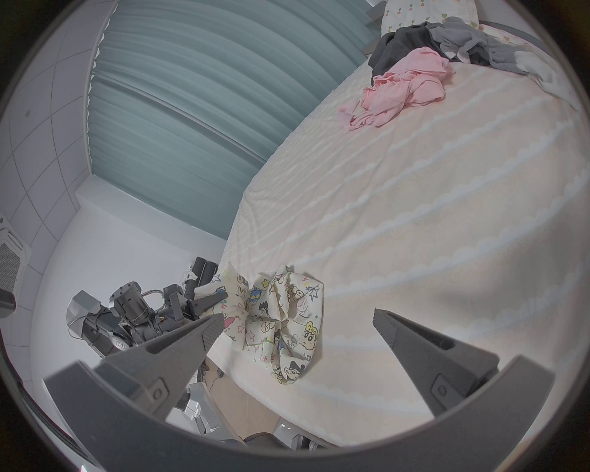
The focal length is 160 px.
Need depth of the spot at pixel (249, 332) from the camera. Report lengths in cm. Approximately 33.2 centimetres.
I'd like the distance from the camera to the spot at pixel (393, 181). Report lengths in cm. Approximately 23.4 centimetres.
The spot at pixel (222, 206) or the spot at pixel (283, 99), which one's closer? The spot at pixel (283, 99).
Is the spot at pixel (214, 194) set back farther from the camera than the spot at pixel (285, 350)? True or false? True.
